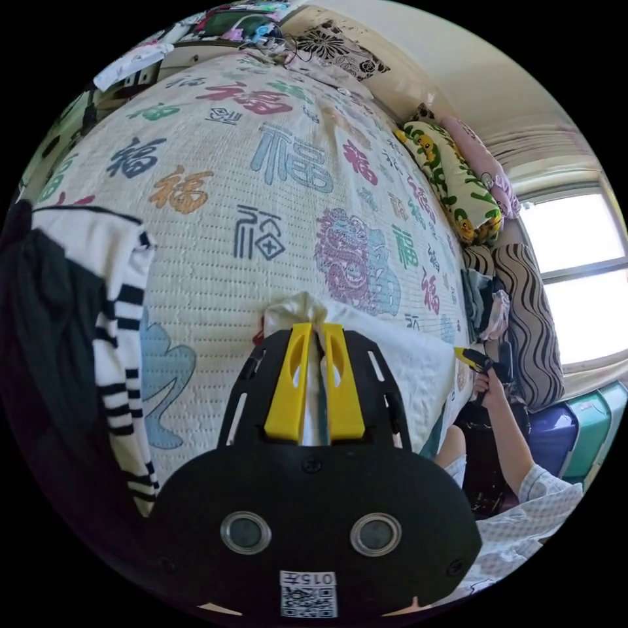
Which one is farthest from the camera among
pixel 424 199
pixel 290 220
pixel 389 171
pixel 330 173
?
pixel 424 199

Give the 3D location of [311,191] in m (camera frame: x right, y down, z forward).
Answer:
(-0.008, -0.198, 0.244)

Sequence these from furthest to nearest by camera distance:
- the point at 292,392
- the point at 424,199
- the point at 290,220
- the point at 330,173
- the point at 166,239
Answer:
the point at 424,199 → the point at 330,173 → the point at 290,220 → the point at 166,239 → the point at 292,392

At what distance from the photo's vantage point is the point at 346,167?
12.13 inches

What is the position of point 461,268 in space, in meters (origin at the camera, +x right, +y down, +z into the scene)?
(0.840, -0.301, 0.849)

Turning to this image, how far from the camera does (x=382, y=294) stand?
1.003 feet

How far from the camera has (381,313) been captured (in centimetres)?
29.9

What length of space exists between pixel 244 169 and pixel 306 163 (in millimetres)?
123

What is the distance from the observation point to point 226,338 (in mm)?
162

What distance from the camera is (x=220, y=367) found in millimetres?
156

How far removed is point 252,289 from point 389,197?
1.445ft

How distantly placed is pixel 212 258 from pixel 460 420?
120.3cm

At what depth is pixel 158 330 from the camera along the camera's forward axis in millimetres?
129

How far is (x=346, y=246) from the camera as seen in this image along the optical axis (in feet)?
0.882

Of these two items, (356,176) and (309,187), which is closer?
(309,187)

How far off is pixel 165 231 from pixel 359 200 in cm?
32.9

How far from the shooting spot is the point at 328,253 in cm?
24.6

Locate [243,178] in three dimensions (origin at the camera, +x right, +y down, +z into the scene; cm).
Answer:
(-9.3, -18.0, 18.1)

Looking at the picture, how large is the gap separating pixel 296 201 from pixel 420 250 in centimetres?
37.6

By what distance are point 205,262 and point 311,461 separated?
18.3 centimetres

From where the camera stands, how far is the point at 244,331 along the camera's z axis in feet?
0.566

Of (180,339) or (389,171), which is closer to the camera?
(180,339)

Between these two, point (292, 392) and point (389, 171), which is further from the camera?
point (389, 171)
